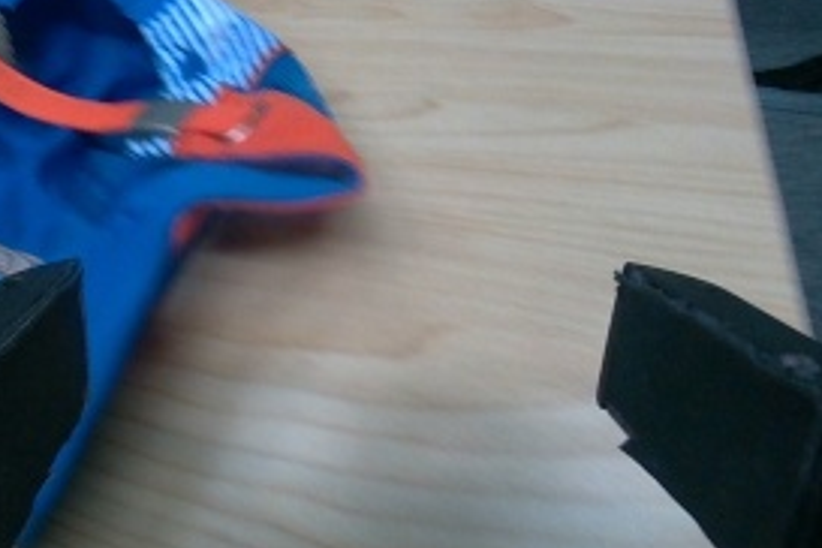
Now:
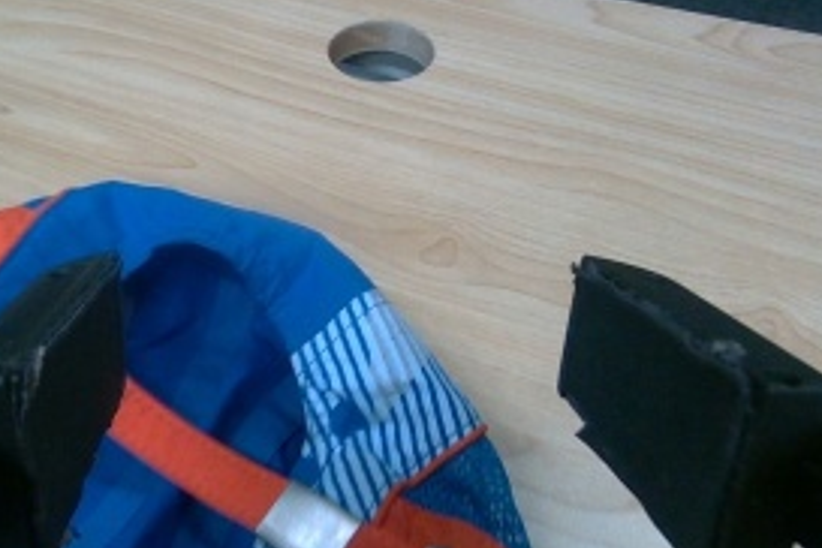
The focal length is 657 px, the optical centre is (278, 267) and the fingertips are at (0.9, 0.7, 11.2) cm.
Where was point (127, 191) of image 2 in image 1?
out of view
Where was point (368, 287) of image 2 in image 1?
out of view
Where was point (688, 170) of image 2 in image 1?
out of view
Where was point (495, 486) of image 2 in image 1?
[300, 78]
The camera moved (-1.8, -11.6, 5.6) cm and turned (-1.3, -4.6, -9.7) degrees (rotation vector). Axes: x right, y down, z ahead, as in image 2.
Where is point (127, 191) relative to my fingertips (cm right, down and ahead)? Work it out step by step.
In image 1: out of view, so can't triangulate
Depth by eye ≈ 19.1 cm
Right of the camera = (x - centre x) × depth / focal length = (127 - 278) × 19.1 / 657 = -4.4 cm
Down from the camera = (y - centre y) × depth / focal length = (191 - 267) × 19.1 / 657 = -2.2 cm
Offset = (right, down, depth) - fingertips = (-4.4, -2.2, 19.1) - (0.9, 0.7, 11.2) = (-5.3, -2.9, 7.9) cm
Would closing now pinch that exact spot? no
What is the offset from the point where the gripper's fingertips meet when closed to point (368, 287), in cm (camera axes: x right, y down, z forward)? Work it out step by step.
In image 1: out of view, so can't triangulate
Depth by eye ≈ 17.8 cm
Right of the camera = (x - centre x) × depth / focal length = (368 - 278) × 17.8 / 657 = 2.4 cm
Down from the camera = (y - centre y) × depth / focal length = (287 - 267) × 17.8 / 657 = 0.5 cm
Offset = (right, down, depth) - fingertips = (2.4, 0.5, 17.8) - (0.9, 0.7, 11.2) = (1.5, -0.2, 6.6) cm
Would closing now pinch that exact spot? no
